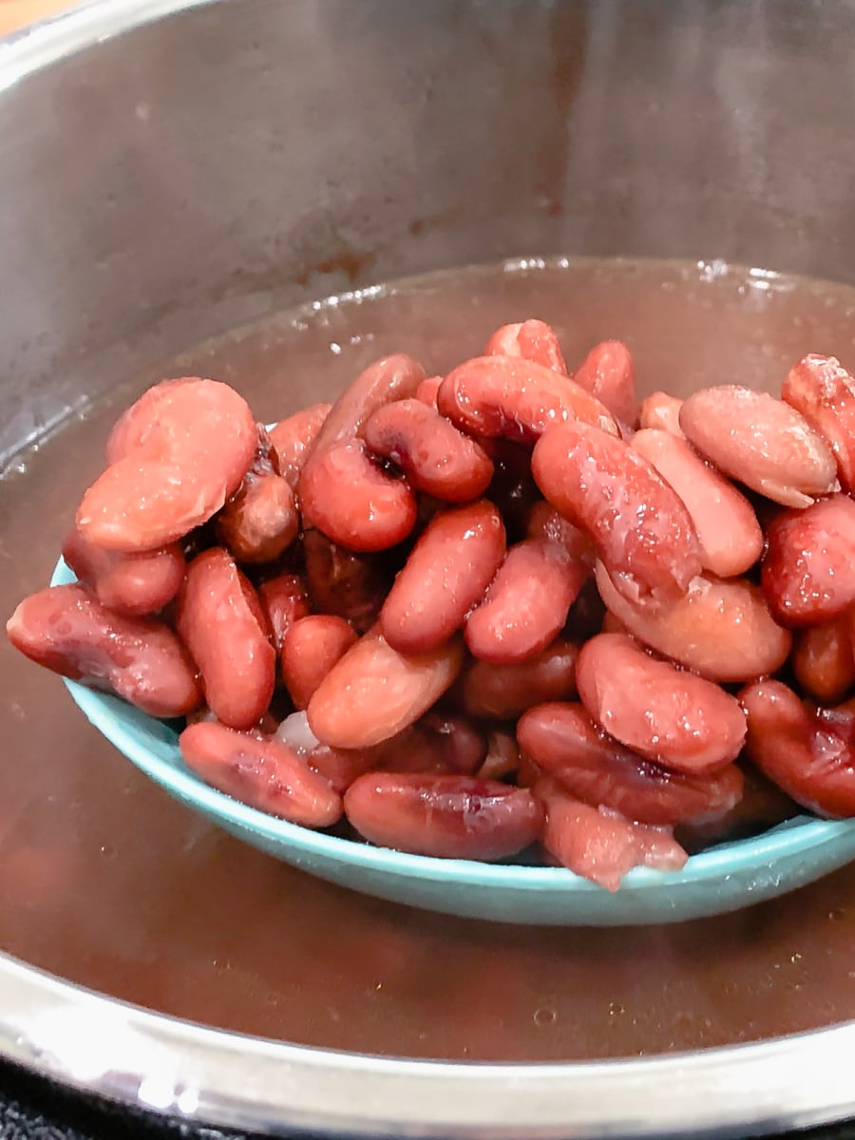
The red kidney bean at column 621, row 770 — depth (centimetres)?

Roughly 13.4 cm.

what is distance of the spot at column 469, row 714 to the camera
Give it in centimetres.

Close to 14.5 cm.

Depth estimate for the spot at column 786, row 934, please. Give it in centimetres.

It's 15.4 cm away.

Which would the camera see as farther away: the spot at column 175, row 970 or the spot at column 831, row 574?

The spot at column 175, row 970 lies farther out.

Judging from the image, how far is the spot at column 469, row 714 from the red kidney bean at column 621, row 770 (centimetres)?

Approximately 1.7 cm.

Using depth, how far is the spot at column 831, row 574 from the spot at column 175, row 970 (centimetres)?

I'd say 7.4 cm.

